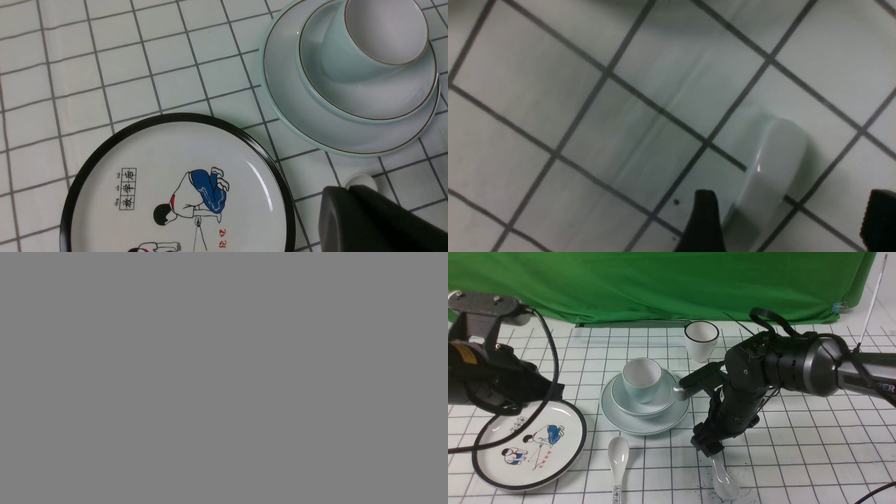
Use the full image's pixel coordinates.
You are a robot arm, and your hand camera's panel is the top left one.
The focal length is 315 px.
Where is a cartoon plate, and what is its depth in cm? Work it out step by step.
Location: (157, 150)
Edges: (73, 182), (284, 182)
Size in the image = 284 - 73 = 211 px
True size ≈ 17.6 cm
Depth = focal length * true size / size in the image = 315 * 17.6 / 211 = 26.3 cm
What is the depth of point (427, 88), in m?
0.281
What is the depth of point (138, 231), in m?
0.268
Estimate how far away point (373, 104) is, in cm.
30.2
